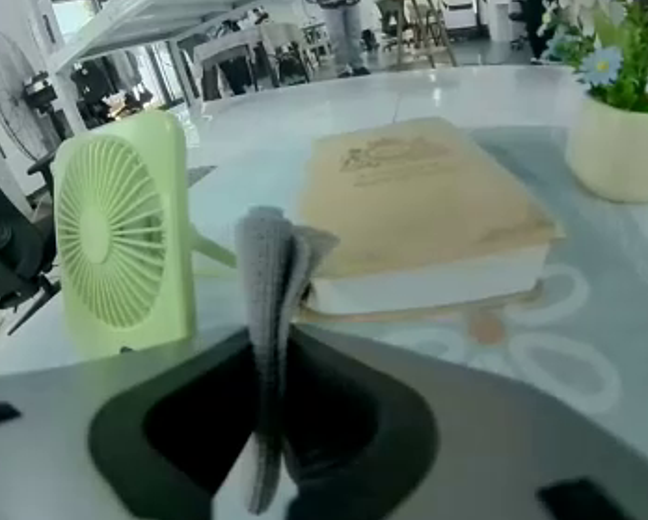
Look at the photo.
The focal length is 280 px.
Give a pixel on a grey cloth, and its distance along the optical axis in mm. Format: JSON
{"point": [269, 271], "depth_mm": 96}

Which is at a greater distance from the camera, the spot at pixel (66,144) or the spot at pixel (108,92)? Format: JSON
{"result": "spot at pixel (108,92)"}

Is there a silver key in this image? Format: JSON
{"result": false}

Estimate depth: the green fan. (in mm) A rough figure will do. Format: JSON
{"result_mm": 128}

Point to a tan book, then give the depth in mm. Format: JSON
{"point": [416, 205], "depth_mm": 181}

